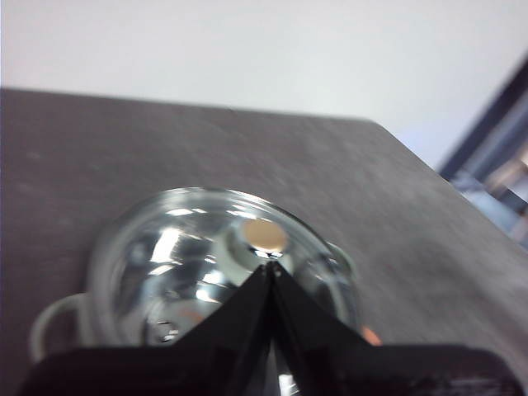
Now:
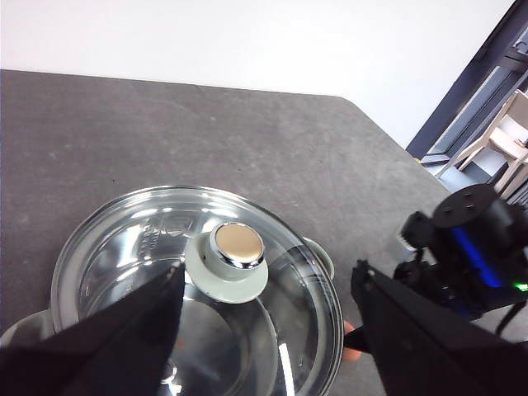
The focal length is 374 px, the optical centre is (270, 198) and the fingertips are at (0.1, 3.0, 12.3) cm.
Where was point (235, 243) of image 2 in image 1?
[261, 235]
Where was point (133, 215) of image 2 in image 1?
[166, 213]
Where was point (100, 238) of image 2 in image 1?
[135, 231]
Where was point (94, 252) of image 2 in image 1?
[130, 243]
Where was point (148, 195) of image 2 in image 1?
[180, 196]
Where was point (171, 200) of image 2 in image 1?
[201, 201]
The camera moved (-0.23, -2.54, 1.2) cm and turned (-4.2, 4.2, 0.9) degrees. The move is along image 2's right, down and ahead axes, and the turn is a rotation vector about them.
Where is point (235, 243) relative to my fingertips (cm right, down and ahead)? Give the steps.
Same point in image 1: (261, 235)
Lens distortion: small
With the camera's turn undone = (261, 235) rotated by (4.2, -4.2, -0.9) degrees = (234, 208)
Parallax in y = 208 - 243 = -35 px
Pixels from centre = 208 - 198 = 10 px
Depth = (focal length * move down - pixels from centre * move ahead) / parallax = (374 * (-2.54) - 10 * 1.2) / (-35) = (-949.96 - 12) / (-35) = -961.96 / (-35) = 27.5 cm
Right of the camera = (x - centre x) * depth / focal length = (235 - 270) * 27.5 / 374 = -2.6 cm
Down from the camera = (y - centre y) * depth / focal length = (243 - 198) * 27.5 / 374 = 3.3 cm
Offset = (right, down, depth) - fingertips = (-2.6, 3.3, 27.5) - (0.1, 3.0, 12.3) = (-2.7, 0.3, 15.2) cm
Between the fingers? no
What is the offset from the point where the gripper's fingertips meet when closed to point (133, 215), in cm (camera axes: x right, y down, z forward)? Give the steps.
Same point in image 1: (166, 213)
Lens distortion: small
With the camera's turn undone = (166, 213) rotated by (4.2, -4.2, -0.9) degrees = (136, 187)
Parallax in y = 187 - 215 = -28 px
Pixels from centre = 187 - 198 = -11 px
Depth = (focal length * move down - pixels from centre * move ahead) / parallax = (374 * (-2.54) - (-11) * 1.2) / (-28) = (-949.96 - (-13.2)) / (-28) = -936.76 / (-28) = 33.5 cm
Right of the camera = (x - centre x) * depth / focal length = (133 - 270) * 33.5 / 374 = -12.3 cm
Down from the camera = (y - centre y) * depth / focal length = (215 - 198) * 33.5 / 374 = 1.5 cm
Offset = (right, down, depth) - fingertips = (-12.3, 1.5, 33.5) - (0.1, 3.0, 12.3) = (-12.4, -1.5, 21.2) cm
Between the fingers? no
